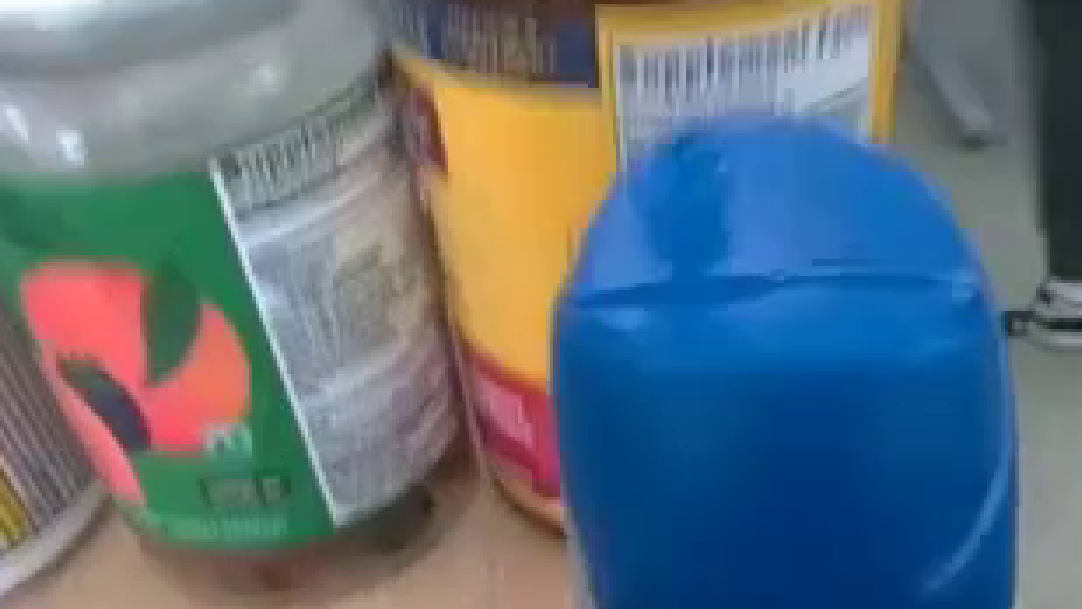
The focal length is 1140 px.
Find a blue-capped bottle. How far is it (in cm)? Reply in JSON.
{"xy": [786, 393], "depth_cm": 8.5}
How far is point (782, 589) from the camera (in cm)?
8.8
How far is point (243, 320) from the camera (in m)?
0.15
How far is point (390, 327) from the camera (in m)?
0.17
